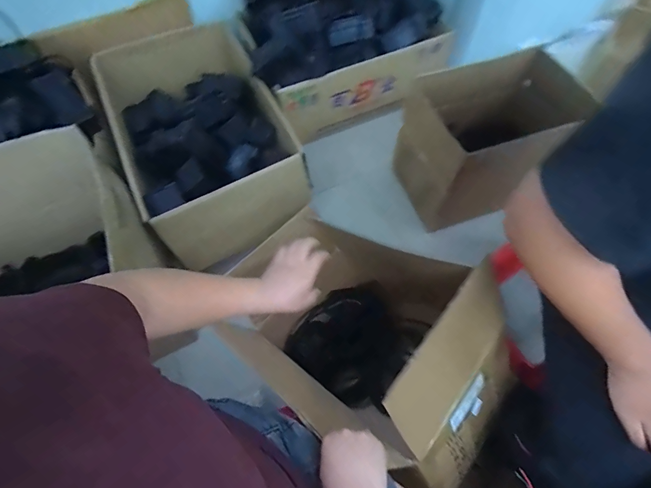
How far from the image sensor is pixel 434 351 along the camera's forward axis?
53.2 centimetres

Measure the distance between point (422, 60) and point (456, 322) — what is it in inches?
42.15

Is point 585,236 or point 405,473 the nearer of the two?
point 585,236

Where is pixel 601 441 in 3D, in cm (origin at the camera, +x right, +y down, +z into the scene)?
(39.3, 28.1, 54.1)

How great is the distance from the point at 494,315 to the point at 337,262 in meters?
0.49

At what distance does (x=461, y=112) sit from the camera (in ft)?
4.15

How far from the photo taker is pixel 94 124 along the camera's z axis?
1.18m

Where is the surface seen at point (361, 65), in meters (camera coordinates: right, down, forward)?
(0.118, -0.594, 1.225)

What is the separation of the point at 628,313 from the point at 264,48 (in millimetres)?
1088

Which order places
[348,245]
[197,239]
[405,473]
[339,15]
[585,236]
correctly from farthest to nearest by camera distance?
1. [339,15]
2. [197,239]
3. [348,245]
4. [405,473]
5. [585,236]

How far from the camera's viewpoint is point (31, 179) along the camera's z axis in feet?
3.19

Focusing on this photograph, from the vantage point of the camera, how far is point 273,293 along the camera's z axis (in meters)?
0.52

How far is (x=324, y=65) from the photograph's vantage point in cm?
117.8

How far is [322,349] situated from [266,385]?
0.32 metres

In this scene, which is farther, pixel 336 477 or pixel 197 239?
pixel 197 239

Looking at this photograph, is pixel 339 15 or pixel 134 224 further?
pixel 339 15

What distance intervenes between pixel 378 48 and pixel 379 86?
124 mm

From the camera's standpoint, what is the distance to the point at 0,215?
1.02 metres

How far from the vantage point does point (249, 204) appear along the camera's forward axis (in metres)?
1.12

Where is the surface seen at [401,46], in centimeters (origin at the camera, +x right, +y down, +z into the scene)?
(26.4, -68.5, 128.1)

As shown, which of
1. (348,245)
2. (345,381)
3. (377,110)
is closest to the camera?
(345,381)

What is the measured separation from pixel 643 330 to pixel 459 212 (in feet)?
2.40

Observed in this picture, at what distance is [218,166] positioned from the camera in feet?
3.78
